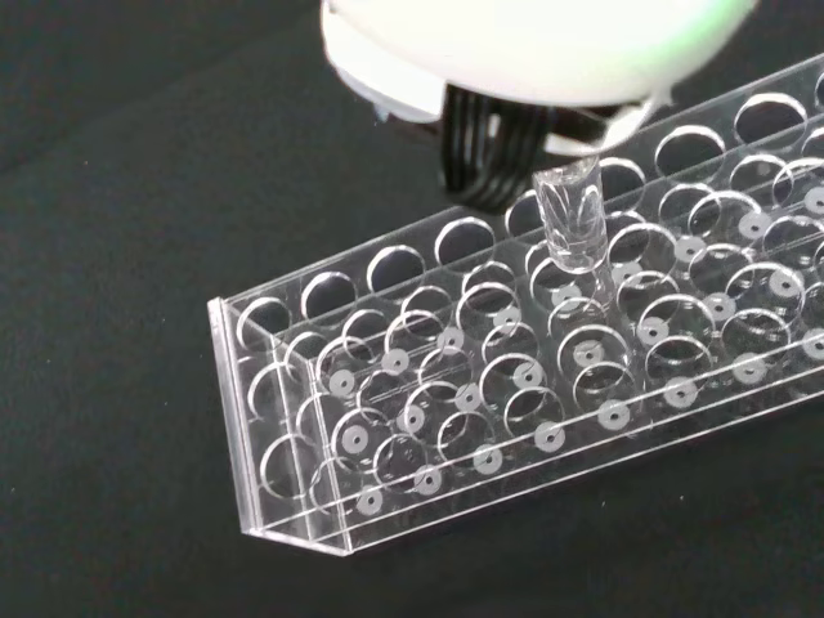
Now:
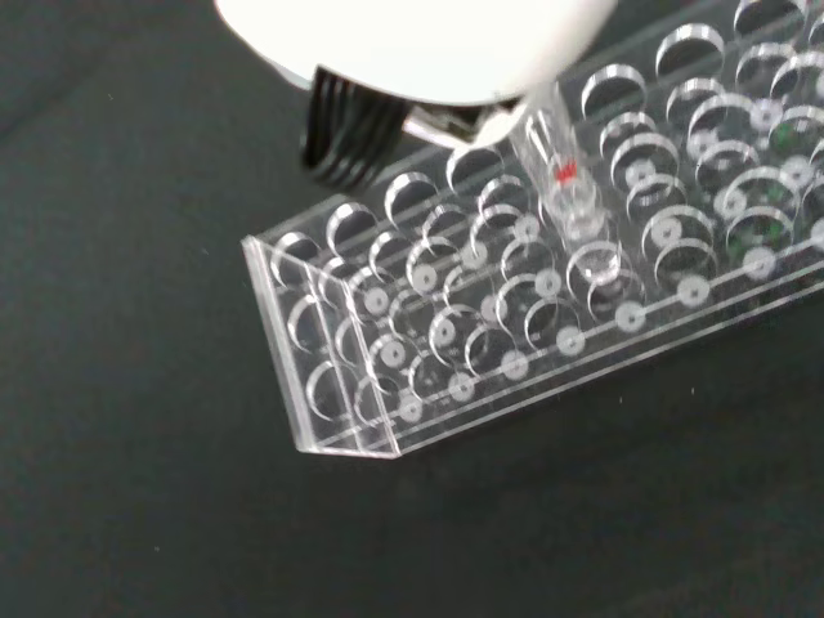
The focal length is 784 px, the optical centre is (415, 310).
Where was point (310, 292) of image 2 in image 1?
[274, 362]
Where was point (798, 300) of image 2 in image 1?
[786, 409]
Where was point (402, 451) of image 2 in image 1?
[354, 548]
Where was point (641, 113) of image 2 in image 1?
[633, 211]
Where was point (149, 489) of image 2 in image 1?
[66, 576]
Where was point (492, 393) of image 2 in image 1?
[460, 487]
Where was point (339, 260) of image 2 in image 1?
[308, 333]
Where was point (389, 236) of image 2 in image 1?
[364, 310]
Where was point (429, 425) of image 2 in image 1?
[388, 519]
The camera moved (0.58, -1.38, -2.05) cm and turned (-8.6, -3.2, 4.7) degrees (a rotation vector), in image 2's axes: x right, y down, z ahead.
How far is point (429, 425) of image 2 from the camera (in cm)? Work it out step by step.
Match in image 1: (388, 519)
Lens distortion: small
Without the rotation = (388, 519) rotated by (8.6, 3.2, -4.7) degrees = (444, 397)
Shift in y = 397 − 425 = -28 px
Pixels from centre = 397 − 310 = 87 px
Depth = (focal length × move down − pixels from centre × move ahead) / shift = (784 × (-1.38) − 87 × (-2.05)) / (-28) = (-1081.92 − (-178.35)) / (-28) = -903.57 / (-28) = 32.3 cm
